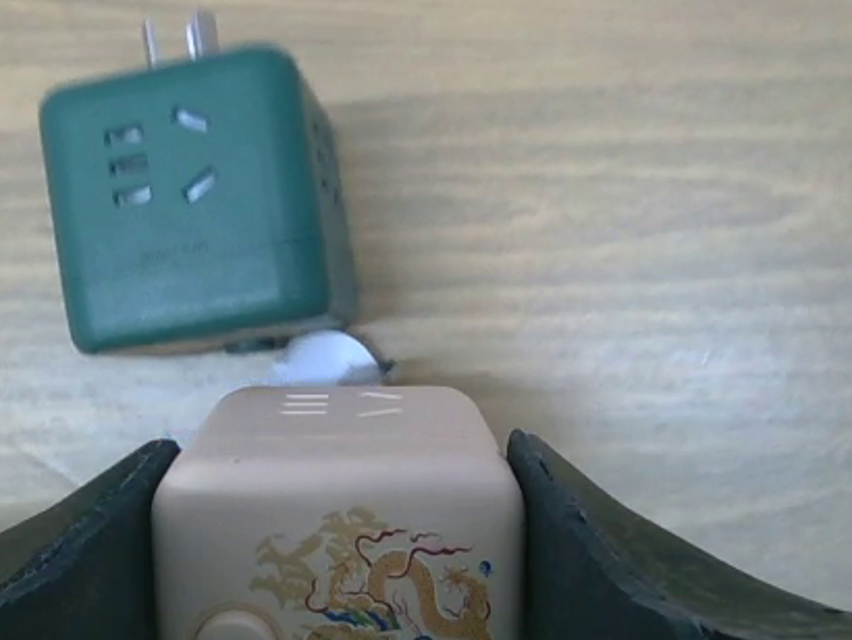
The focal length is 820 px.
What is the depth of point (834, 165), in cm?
20.5
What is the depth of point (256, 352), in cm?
21.7
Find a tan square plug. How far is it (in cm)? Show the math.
Pixel: (339, 522)
Edge pixels: (156, 593), (520, 593)
Size in the image = 520 - 156 = 364 px
True size ~ 5.5 cm
Distance = focal length * true size / size in the image = 820 * 5.5 / 364 = 12.4 cm
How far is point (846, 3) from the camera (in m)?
0.206
